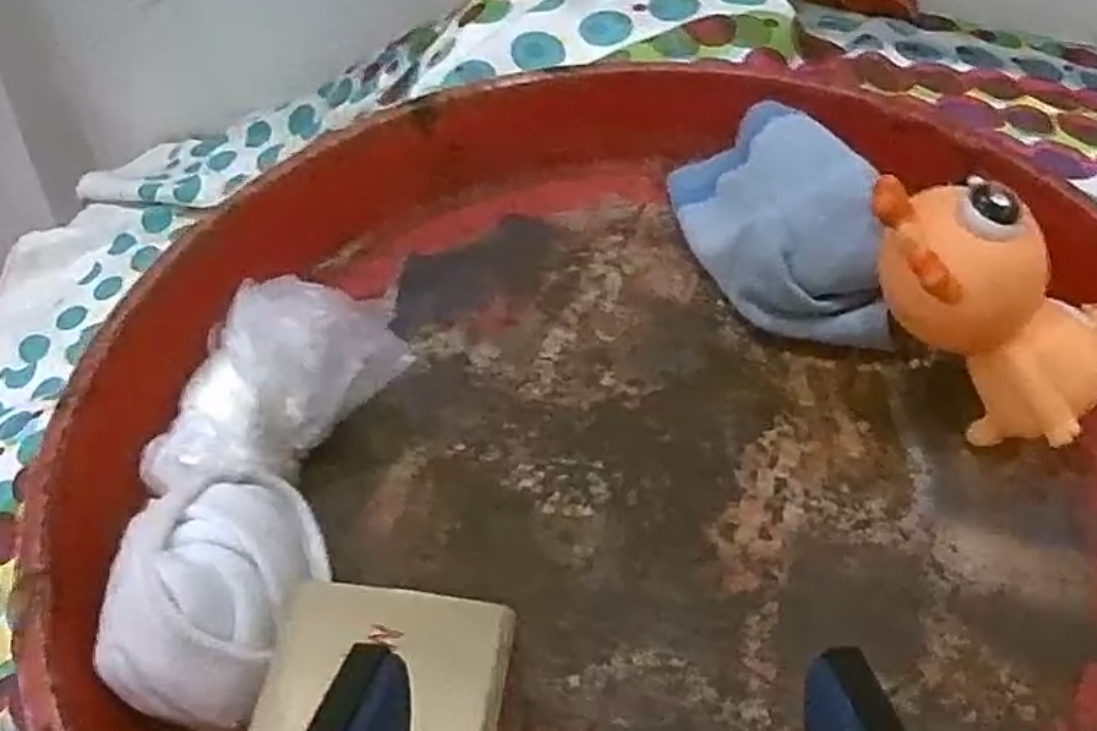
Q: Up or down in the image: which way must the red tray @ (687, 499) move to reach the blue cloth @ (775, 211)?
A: Up.
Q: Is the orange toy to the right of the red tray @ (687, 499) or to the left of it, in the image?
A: Right.
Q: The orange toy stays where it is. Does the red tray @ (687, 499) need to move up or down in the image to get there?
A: Up.
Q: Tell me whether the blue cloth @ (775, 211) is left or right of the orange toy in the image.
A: Left.
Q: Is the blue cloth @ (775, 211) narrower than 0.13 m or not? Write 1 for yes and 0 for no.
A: 1
